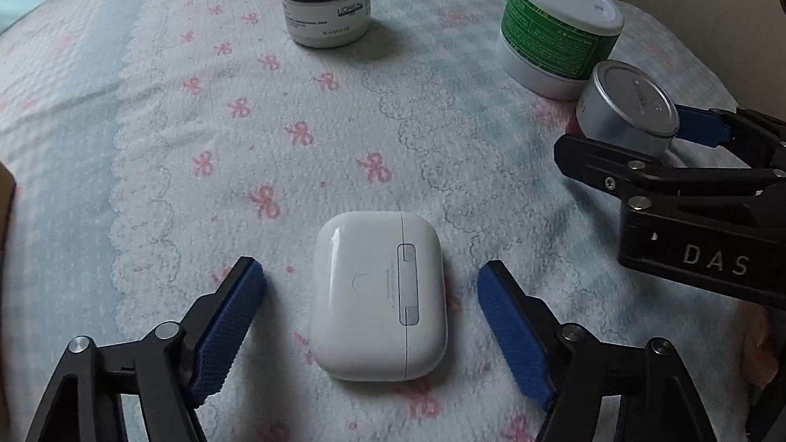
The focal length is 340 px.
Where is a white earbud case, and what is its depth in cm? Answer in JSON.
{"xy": [379, 286], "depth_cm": 9.4}
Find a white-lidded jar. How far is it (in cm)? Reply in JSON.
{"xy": [560, 25], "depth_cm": 13.4}
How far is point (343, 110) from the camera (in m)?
0.15
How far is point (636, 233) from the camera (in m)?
0.07
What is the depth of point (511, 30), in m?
0.16
